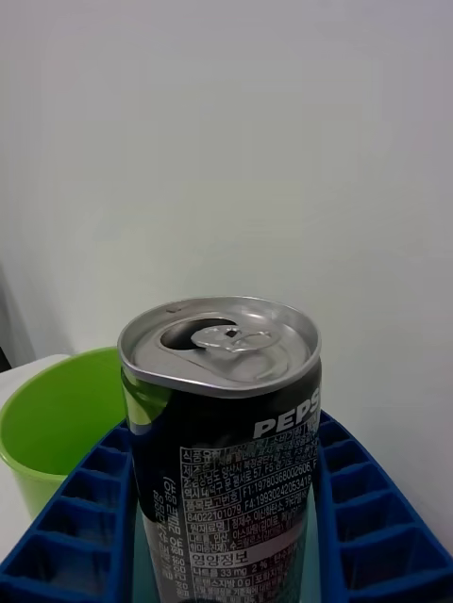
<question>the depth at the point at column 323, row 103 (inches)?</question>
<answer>Depth: 8.2 inches.</answer>
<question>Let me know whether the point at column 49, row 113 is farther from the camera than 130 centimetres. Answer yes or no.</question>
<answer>no</answer>
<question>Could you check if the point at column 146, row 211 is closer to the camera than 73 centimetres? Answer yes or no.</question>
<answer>yes</answer>
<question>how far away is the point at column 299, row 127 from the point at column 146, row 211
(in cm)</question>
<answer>It comes to 20.3 centimetres.</answer>
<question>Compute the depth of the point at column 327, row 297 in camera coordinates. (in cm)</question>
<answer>I'd estimate 24.7 centimetres.</answer>
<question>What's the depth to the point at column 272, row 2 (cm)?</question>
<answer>The depth is 21.1 centimetres.</answer>
